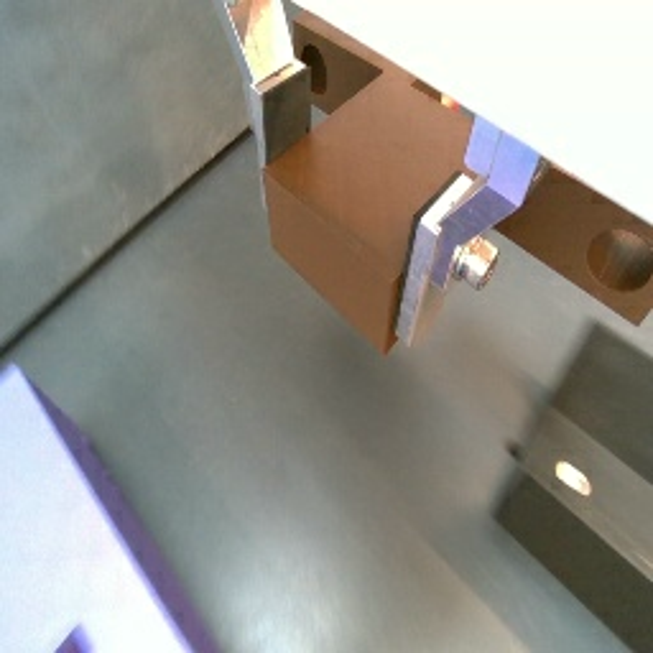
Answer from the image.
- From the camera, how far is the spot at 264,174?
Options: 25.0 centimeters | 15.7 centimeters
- 15.7 centimeters
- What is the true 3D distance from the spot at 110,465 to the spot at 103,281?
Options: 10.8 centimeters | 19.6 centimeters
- 10.8 centimeters
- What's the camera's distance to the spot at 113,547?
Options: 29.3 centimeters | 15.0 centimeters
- 15.0 centimeters
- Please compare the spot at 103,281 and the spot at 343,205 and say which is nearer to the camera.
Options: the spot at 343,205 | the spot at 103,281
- the spot at 343,205
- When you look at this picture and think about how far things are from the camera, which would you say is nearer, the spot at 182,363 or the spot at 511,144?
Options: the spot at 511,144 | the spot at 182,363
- the spot at 511,144
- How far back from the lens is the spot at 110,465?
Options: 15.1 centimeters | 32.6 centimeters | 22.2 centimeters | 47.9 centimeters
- 22.2 centimeters
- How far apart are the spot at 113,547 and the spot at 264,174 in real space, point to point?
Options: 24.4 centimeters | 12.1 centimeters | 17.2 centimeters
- 12.1 centimeters
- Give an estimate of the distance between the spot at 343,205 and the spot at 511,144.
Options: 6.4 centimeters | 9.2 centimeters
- 6.4 centimeters
